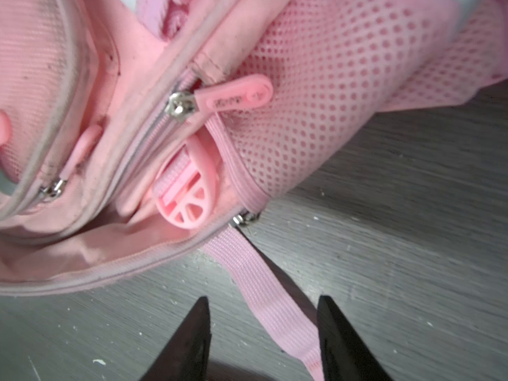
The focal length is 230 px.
If the camera had to face the bag @ (151, 95) squarely, which way would it rotate, left or right?
Answer:
left
Looking at a transparency of this image from the side where it reads correctly, is the bag @ (151, 95) to the left or right?
Answer:
left
